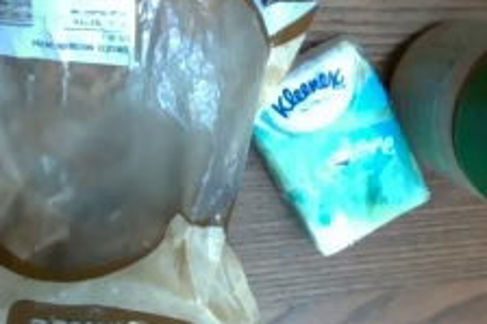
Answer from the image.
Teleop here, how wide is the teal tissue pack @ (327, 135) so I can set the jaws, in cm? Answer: About 5.2 cm.
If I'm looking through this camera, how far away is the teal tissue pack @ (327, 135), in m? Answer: Approximately 0.275 m.
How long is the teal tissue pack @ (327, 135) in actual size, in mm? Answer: It comes to about 73 mm.
